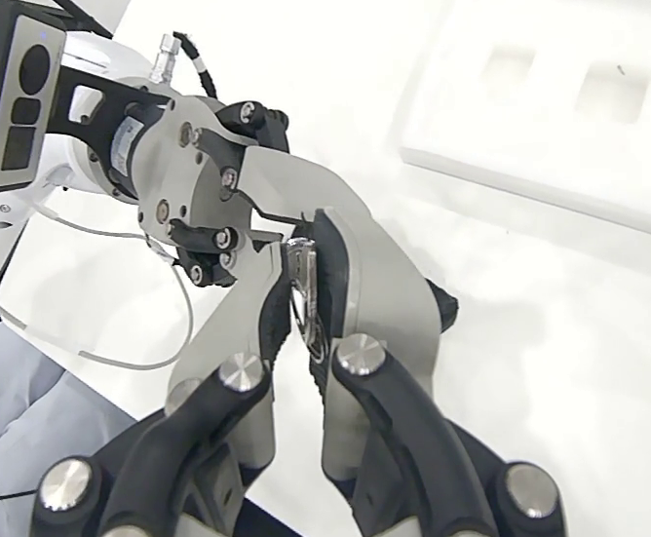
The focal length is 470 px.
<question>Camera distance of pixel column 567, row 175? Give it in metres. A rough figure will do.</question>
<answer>Its depth is about 0.39m.</answer>
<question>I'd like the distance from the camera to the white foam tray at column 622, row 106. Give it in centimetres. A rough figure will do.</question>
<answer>Somewhere near 38cm.</answer>
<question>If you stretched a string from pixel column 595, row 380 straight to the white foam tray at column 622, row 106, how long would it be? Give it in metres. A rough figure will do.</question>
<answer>It comes to 0.23m.</answer>
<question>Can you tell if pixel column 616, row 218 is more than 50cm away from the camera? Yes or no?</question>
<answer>No</answer>
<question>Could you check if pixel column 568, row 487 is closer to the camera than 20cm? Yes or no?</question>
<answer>No</answer>
